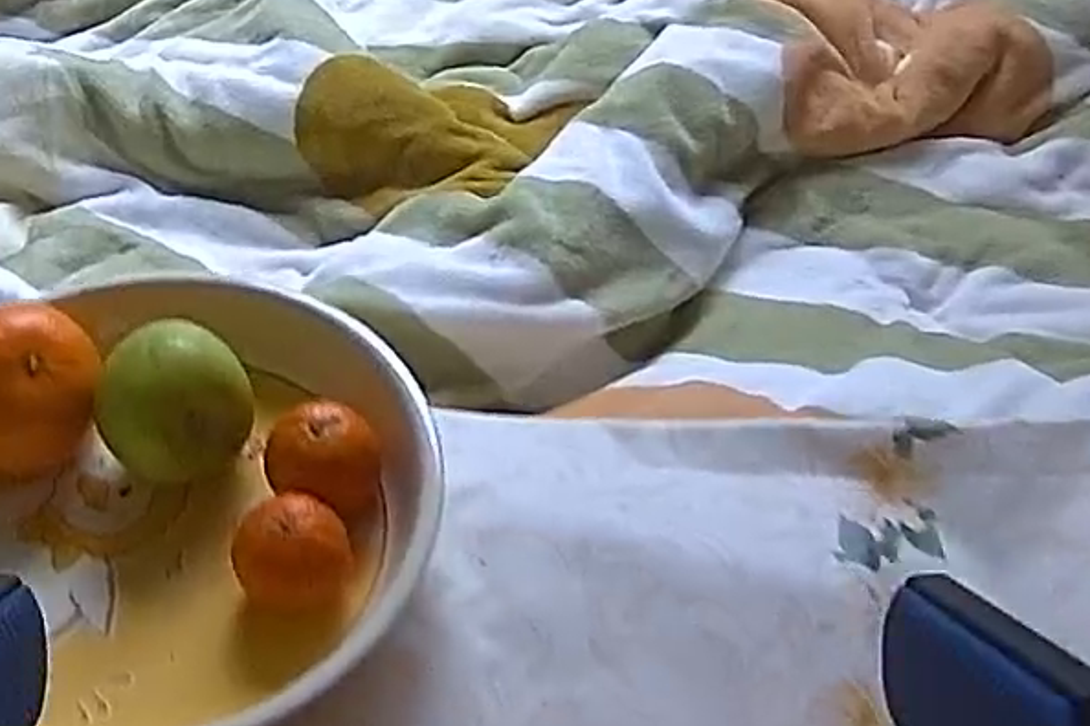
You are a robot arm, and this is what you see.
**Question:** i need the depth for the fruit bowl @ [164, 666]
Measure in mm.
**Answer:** Around 390 millimetres

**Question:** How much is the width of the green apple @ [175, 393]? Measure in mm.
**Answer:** Around 51 millimetres

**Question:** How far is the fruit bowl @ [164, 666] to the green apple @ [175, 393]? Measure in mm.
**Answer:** Around 85 millimetres

